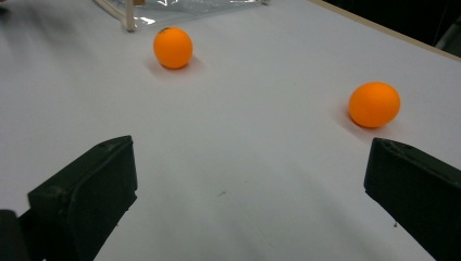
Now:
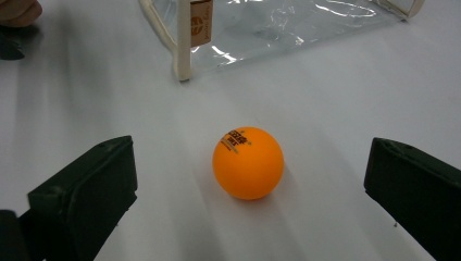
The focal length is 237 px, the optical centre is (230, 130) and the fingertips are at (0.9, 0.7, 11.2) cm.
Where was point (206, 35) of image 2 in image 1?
[142, 0]
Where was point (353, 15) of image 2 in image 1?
[235, 1]
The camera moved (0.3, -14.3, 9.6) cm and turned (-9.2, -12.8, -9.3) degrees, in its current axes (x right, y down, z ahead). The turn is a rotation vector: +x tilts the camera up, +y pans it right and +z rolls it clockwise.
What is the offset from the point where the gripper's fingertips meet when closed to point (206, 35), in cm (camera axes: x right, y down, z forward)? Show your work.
Same point in image 1: (142, 0)
Lens distortion: small
Without the rotation = (142, 0) rotated by (9.2, 12.8, 9.3) degrees = (218, -56)
Disparity in y = -56 − 35 = -91 px
Pixels from centre = -56 − 130 = -186 px
Depth = (focal length × move down − pixels from centre × move ahead) ÷ disparity = (237 × (-14.3) − (-186) × 9.6) ÷ (-91) = (-3389.1 − (-1785.6)) ÷ (-91) = -1603.5 ÷ (-91) = 17.6 cm
Right of the camera = (x − centre x) × depth ÷ focal length = (206 − 230) × 17.6 ÷ 237 = -1.8 cm
Down from the camera = (y − centre y) × depth ÷ focal length = (35 − 130) × 17.6 ÷ 237 = -7.1 cm
From the fingertips = (right, down, depth) − fingertips = (-1.8, -7.1, 17.6) − (0.9, 0.7, 11.2) = (-2.7, -7.8, 6.4) cm
Between the fingers? no
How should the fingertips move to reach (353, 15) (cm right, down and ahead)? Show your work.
Same point in image 1: (235, 1)
Lens distortion: small
Without the rotation = (235, 1) rotated by (9.2, 12.8, 9.3) degrees = (321, -53)
Disparity in y = -53 − 15 = -68 px
Pixels from centre = -53 − 130 = -183 px
Depth = (focal length × move down − pixels from centre × move ahead) ÷ disparity = (237 × (-14.3) − (-183) × 9.6) ÷ (-68) = (-3389.1 − (-1756.8)) ÷ (-68) = -1632.3 ÷ (-68) = 24.0 cm
Right of the camera ≈ 12.7 cm
Down from the camera ≈ -11.7 cm
From the fingertips = (right, down, depth) − fingertips = (12.7, -11.7, 24.0) − (0.9, 0.7, 11.2) = (11.8, -12.4, 12.8) cm
Between the fingers? no
